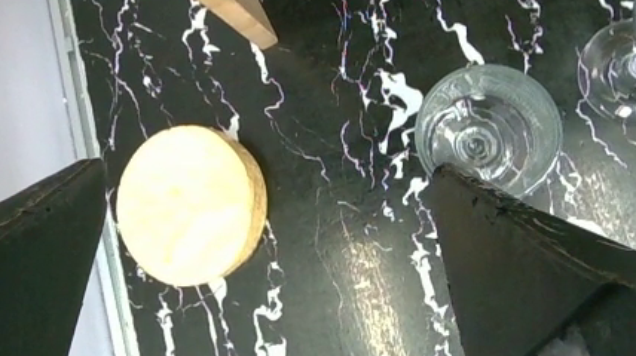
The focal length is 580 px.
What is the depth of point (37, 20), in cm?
50.2
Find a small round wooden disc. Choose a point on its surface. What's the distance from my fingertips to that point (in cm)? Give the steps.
Where the fingertips would meet: pixel (265, 177), depth ≈ 14.9 cm
Small round wooden disc: pixel (192, 192), depth ≈ 39.2 cm
Ahead = object depth − fingertip depth = 39.2 − 14.9 = 24.3 cm
Right of the fingertips ≈ -5.2 cm
Down from the fingertips ≈ 4.2 cm
Distance = √(ahead² + right² + down²) = √(24.3² + (-5.2)² + 4.2²) = 25.2 cm
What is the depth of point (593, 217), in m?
0.360
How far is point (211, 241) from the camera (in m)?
0.385
